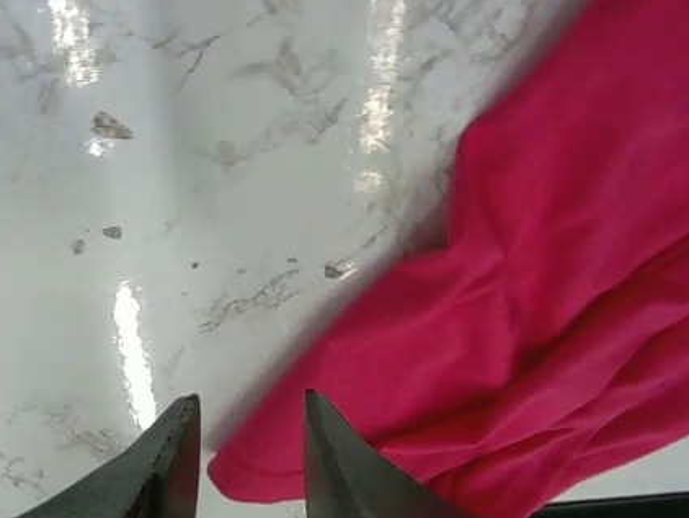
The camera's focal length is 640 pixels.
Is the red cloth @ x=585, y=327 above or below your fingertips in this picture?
Above.
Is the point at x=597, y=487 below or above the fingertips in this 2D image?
Below.
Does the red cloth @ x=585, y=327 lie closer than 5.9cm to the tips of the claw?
No.
